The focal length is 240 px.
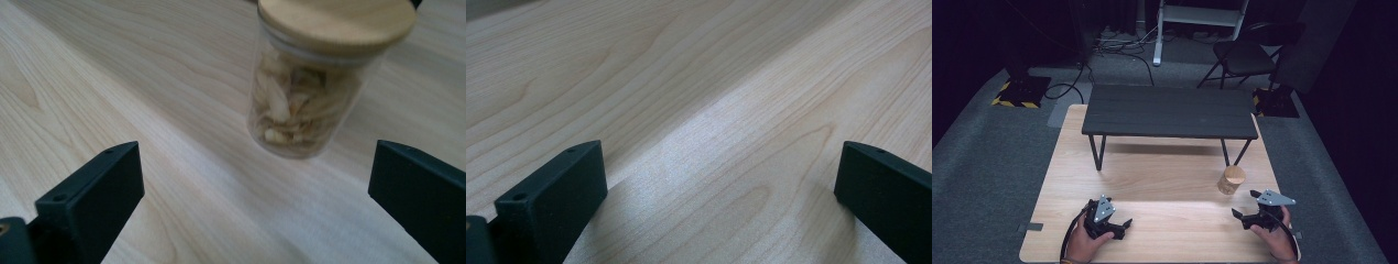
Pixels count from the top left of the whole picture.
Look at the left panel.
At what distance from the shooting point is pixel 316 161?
165 mm

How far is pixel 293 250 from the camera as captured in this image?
0.131m

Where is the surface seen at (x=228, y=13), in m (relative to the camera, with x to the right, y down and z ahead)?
(-0.005, -0.138, 0.279)

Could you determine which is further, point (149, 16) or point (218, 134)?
point (149, 16)

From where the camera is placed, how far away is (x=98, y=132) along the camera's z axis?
0.173m

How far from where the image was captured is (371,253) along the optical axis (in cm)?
13.1

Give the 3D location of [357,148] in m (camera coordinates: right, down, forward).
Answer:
(0.091, 0.012, 0.173)

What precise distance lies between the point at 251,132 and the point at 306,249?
0.267ft

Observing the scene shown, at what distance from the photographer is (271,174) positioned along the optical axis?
15.8 centimetres

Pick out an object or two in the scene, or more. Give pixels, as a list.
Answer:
- wooden lid [336,19]
- jar [319,83]

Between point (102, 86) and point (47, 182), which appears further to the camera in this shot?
point (102, 86)

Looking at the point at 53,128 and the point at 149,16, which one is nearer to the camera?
the point at 53,128

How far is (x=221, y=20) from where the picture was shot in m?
0.269

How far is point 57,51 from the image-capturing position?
226 millimetres

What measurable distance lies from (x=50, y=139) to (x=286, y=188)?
16.7cm

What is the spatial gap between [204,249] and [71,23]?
0.271 metres

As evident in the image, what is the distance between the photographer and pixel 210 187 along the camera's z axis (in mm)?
151

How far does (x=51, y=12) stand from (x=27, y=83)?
0.118 metres
